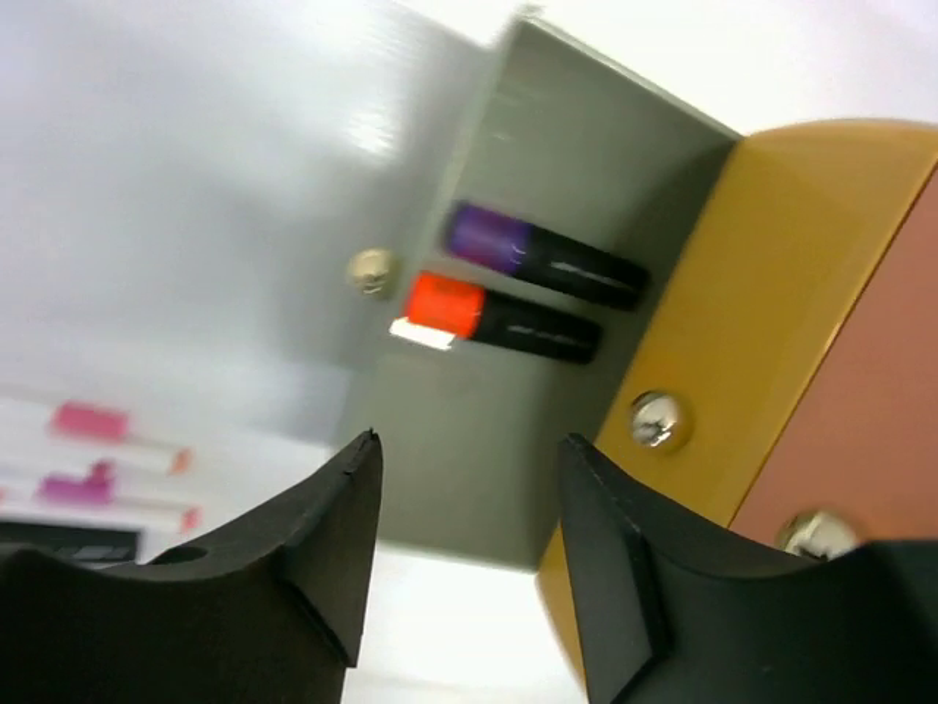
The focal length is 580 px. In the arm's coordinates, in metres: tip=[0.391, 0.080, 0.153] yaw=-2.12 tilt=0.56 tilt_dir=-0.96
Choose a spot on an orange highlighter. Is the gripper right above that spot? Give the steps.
Orange highlighter: pixel (499, 317)
Going straight down, the gripper lands at: (393, 292)
Error right in the picture ≈ 0.048 m
Error up in the picture ≈ -0.008 m
Picture right, in the arm's axes = (cos(yaw), sin(yaw)) = (cos(-2.12), sin(-2.12)) = (-0.522, -0.853)
Picture up, in the arm's axes = (-sin(yaw), cos(yaw)) = (0.853, -0.522)
Move = error right × picture right + error up × picture up = 0.048 × (-0.522, -0.853) + (-0.008) × (0.853, -0.522) = (-0.032, -0.037) m
Target = tip + move = (0.391, 0.080) + (-0.032, -0.037) = (0.359, 0.043) m
Distance to move = √((-0.032)² + (-0.037)²) = 0.049 m
Lined up (within 0.02 m)? 0.049 ≥ 0.02, so no
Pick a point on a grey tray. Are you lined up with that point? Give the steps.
Grey tray: pixel (513, 456)
Going straight down, the gripper lands at: (393, 292)
Error right in the picture ≈ 0.057 m
Error up in the picture ≈ -0.089 m
Picture right, in the arm's axes = (cos(yaw), sin(yaw)) = (cos(-2.12), sin(-2.12)) = (-0.522, -0.853)
Picture up, in the arm's axes = (-sin(yaw), cos(yaw)) = (0.853, -0.522)
Move = error right × picture right + error up × picture up = 0.057 × (-0.522, -0.853) + (-0.089) × (0.853, -0.522) = (-0.106, -0.002) m
Target = tip + move = (0.391, 0.080) + (-0.106, -0.002) = (0.285, 0.078) m
Distance to move = √((-0.106)² + (-0.002)²) = 0.106 m
Lined up (within 0.02 m)? 0.106 ≥ 0.02, so no
